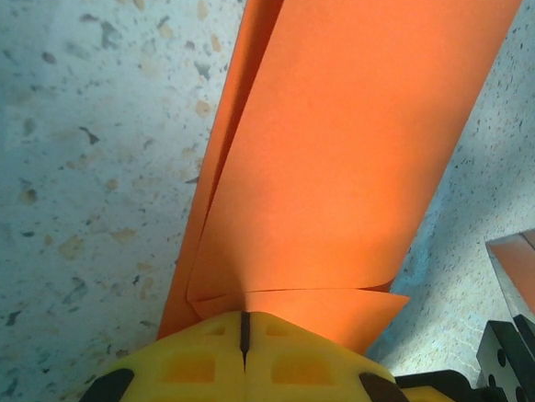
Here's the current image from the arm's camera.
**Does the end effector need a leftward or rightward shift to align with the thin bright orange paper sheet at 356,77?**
right

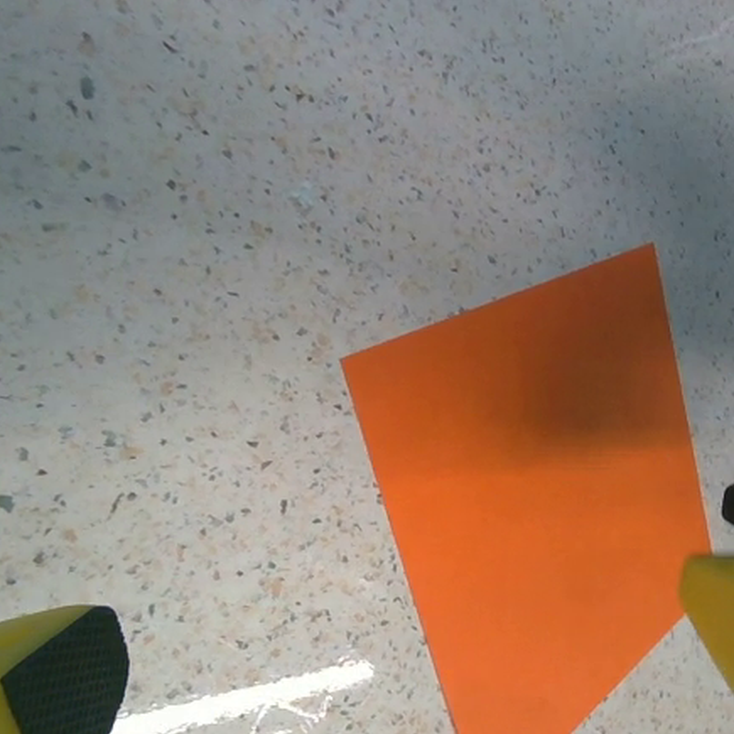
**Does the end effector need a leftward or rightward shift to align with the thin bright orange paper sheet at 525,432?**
right

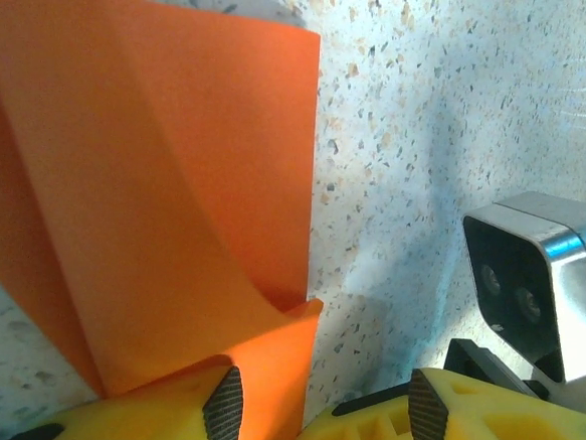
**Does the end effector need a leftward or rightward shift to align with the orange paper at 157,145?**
left

